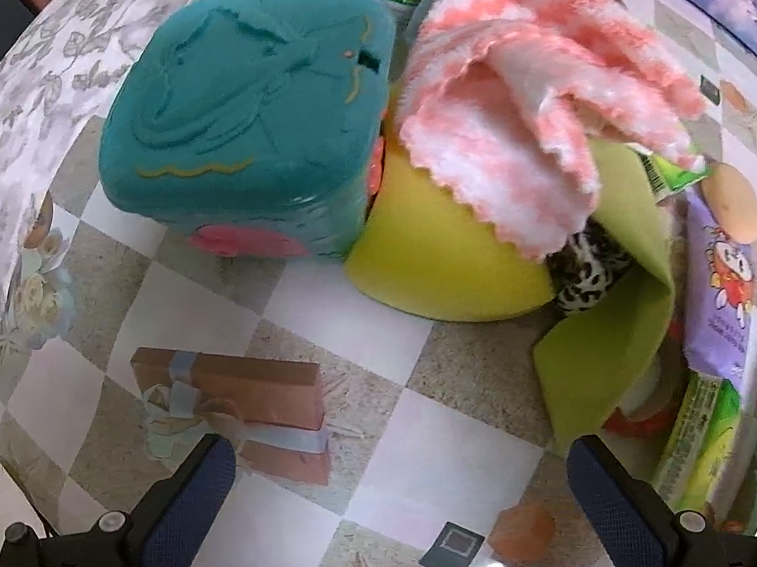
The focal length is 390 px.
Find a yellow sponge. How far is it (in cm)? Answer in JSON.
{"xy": [423, 256], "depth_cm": 13.1}
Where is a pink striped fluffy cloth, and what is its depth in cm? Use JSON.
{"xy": [526, 62], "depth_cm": 8.6}
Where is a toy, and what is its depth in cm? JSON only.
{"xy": [241, 129], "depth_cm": 7.8}
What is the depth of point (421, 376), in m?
0.16
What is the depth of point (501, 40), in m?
0.10
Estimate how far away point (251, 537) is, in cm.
14.7
